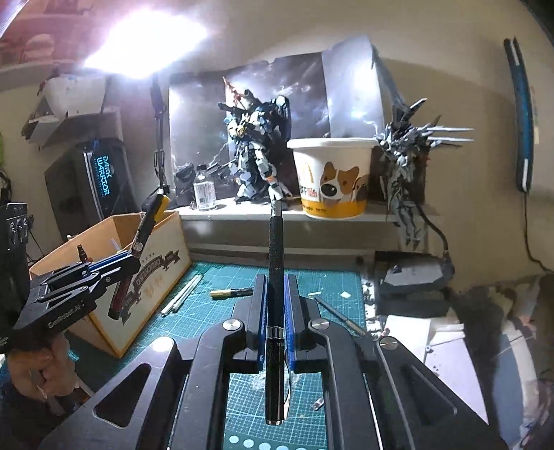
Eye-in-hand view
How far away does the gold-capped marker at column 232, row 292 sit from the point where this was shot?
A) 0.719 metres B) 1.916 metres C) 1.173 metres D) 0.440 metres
D

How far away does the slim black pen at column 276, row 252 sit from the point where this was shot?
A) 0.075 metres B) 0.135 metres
B

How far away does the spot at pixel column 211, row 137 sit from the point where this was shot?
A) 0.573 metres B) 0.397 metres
A

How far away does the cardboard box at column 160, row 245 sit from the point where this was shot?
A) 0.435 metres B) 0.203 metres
A

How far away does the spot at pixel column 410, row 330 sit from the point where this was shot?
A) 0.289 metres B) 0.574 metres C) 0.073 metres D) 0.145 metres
A

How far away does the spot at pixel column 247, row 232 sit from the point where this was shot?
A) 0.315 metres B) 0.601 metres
B

